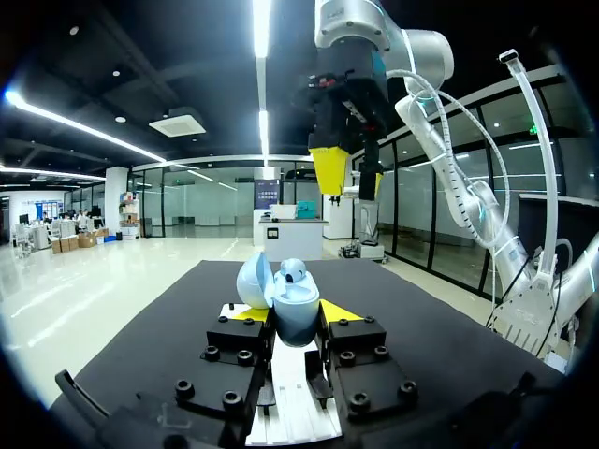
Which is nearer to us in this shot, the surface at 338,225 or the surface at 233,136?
The surface at 233,136.
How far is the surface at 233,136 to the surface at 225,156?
Around 0.90 m.
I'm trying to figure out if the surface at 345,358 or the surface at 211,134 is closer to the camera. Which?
The surface at 345,358.
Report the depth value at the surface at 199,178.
Around 4.63 m.
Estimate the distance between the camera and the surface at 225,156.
Around 4.68 m.
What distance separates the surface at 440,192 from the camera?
Around 2.29 m.
